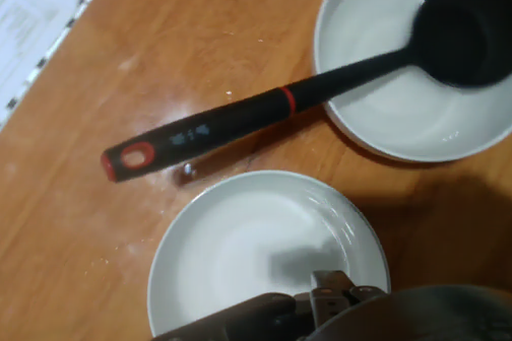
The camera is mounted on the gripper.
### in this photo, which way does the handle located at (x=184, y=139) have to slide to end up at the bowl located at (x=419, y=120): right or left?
Right.

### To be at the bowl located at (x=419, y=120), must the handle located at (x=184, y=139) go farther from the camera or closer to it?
Farther.

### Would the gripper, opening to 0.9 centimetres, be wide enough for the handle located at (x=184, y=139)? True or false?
False.

